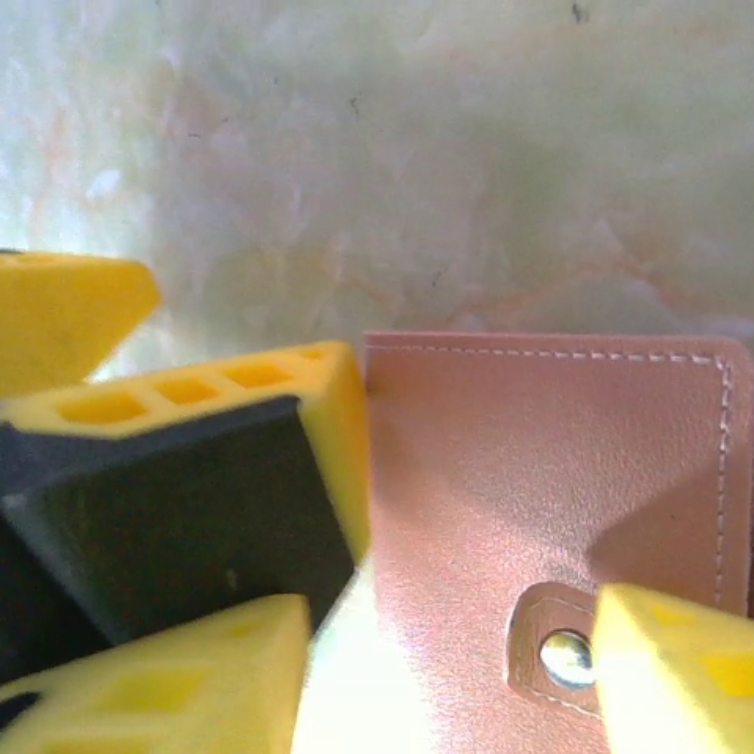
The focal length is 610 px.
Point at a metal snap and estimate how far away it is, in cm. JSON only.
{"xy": [569, 657], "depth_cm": 10.8}
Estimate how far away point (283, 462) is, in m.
0.084
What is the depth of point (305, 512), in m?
0.089
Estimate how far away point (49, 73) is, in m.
0.230
